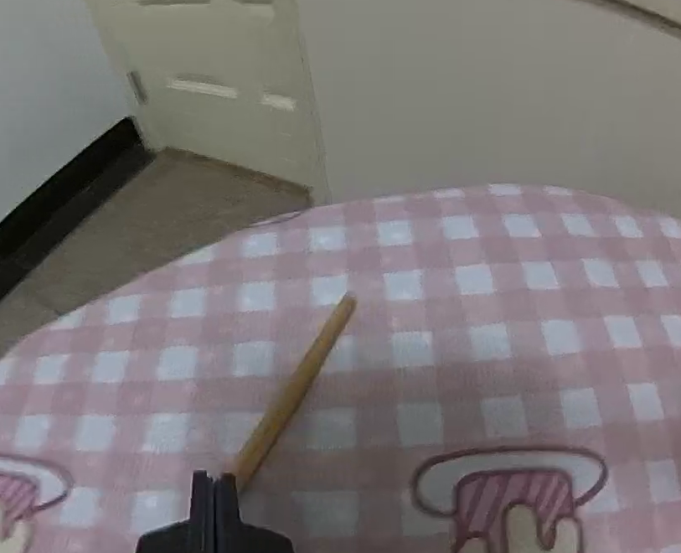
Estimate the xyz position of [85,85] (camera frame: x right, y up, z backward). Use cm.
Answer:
(-69.4, 58.1, -129.9)

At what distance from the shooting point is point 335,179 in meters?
0.48

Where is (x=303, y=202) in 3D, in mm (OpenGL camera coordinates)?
(-87, 184, -1285)

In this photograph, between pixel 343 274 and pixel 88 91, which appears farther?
pixel 88 91

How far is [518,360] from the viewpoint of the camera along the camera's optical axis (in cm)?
14.7

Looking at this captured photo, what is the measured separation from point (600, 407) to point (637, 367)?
0.02 meters

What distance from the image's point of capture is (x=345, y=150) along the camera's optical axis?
0.45 metres

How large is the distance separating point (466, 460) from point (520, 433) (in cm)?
1.8

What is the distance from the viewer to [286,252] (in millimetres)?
182

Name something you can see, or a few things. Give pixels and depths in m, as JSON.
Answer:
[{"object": "loose chopstick", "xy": [298, 392], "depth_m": 0.144}, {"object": "pink checked tablecloth", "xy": [503, 284], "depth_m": 0.166}]

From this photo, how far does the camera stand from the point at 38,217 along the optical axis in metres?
1.31

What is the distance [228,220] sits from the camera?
1.26 meters

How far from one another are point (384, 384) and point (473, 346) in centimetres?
3.0

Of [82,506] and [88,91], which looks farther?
[88,91]

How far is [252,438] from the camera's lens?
13.5cm

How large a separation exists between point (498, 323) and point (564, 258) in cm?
4.0

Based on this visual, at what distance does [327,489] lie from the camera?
0.409 ft

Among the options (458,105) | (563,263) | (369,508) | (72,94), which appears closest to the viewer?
(369,508)
